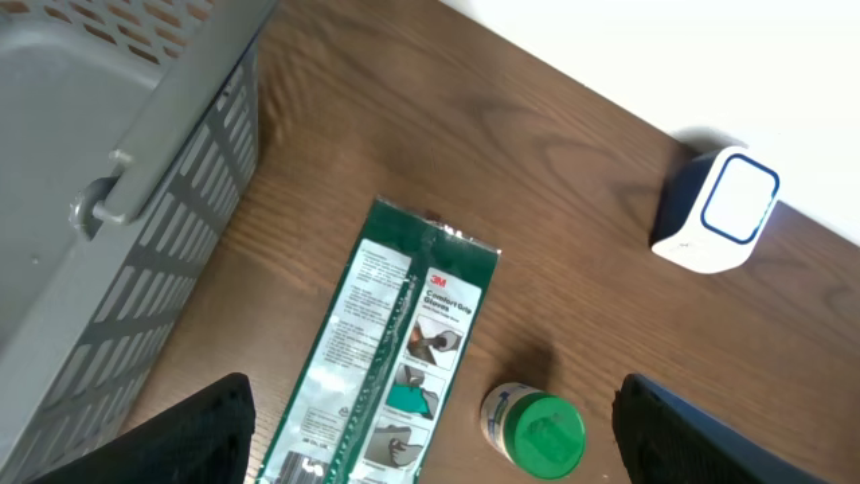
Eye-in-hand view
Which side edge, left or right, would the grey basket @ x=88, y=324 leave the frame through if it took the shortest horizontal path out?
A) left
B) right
A
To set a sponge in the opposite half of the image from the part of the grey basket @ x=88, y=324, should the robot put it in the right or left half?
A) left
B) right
B
